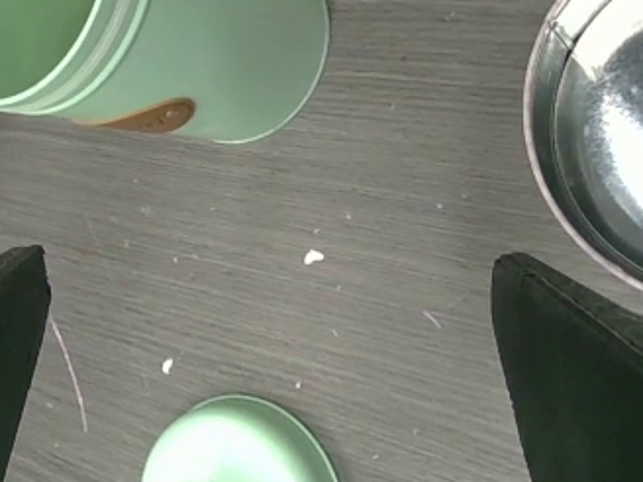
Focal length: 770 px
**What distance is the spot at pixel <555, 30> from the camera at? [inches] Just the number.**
10.7

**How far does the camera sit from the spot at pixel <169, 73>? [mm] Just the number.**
283

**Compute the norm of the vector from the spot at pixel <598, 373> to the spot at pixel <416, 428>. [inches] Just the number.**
10.3

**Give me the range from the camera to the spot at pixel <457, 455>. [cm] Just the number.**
35.0

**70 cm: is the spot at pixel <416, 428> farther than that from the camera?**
No

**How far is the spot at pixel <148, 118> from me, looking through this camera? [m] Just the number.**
0.303

